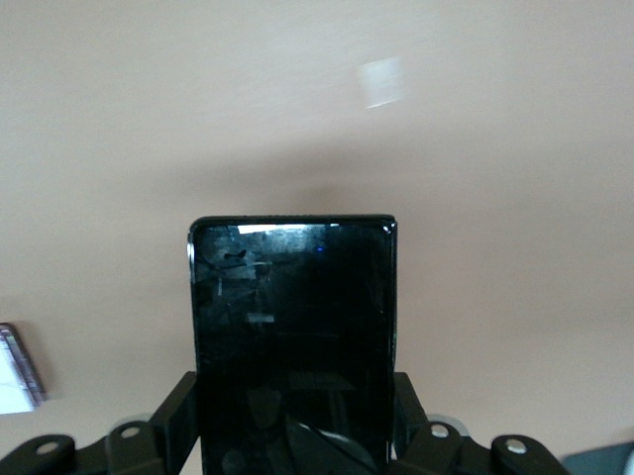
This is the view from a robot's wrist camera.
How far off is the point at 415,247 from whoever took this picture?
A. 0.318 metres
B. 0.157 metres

A

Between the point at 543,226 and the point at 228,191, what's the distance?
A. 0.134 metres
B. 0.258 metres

B

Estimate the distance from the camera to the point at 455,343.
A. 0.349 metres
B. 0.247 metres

A

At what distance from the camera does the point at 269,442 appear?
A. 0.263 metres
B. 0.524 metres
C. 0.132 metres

C

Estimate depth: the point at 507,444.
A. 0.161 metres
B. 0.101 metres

B

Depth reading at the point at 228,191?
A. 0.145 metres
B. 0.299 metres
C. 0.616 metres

B

